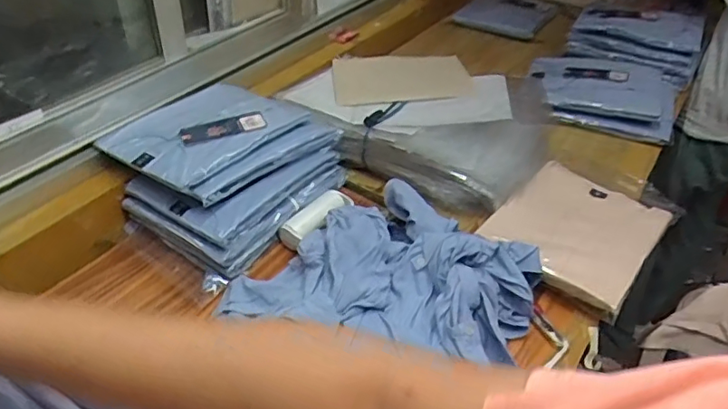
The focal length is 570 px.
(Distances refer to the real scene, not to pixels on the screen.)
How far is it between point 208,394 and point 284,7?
908 mm

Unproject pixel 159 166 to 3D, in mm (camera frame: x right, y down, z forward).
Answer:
(-269, -49, 749)

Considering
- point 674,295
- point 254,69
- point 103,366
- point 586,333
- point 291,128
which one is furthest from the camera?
point 674,295

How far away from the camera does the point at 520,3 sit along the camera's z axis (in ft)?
5.217

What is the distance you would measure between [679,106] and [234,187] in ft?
3.413

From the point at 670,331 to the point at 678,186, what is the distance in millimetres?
549

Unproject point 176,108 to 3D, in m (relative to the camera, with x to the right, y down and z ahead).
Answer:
(-0.283, -0.145, 0.858)

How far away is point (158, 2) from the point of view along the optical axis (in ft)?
2.822

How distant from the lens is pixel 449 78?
1083mm

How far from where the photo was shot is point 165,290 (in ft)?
2.449

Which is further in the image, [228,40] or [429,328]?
[228,40]

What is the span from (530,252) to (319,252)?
27.4 centimetres

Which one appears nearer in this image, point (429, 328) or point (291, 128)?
point (429, 328)

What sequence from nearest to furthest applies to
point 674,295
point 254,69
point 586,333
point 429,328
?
1. point 429,328
2. point 586,333
3. point 254,69
4. point 674,295

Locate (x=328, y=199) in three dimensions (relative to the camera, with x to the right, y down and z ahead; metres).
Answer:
(-0.054, -0.008, 0.856)

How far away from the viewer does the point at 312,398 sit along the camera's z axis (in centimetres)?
31.3

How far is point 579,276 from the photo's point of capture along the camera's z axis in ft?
2.482

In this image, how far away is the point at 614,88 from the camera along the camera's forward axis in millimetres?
1165

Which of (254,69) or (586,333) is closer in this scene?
(586,333)

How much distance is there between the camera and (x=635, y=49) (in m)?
1.247

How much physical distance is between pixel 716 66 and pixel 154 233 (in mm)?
1184

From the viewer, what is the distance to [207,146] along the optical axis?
77.1cm

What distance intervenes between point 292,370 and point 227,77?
0.831m
